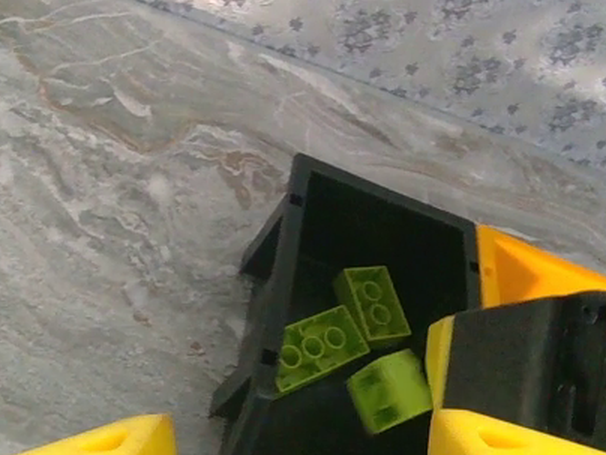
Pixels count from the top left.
How far away does the spot at (149, 167) sit from the point where this was shot?
approximately 37.8 centimeters
How far away does the spot at (261, 265) sit from the point where this was shot?
approximately 34.7 centimeters
How far away does the spot at (561, 386) sit from the point where this was shot?
approximately 17.7 centimeters
How far away does the spot at (380, 341) sit from the point where this was shot?
approximately 35.4 centimeters
How far away does the spot at (494, 110) sit from the point where this was shot?
approximately 58.1 centimeters
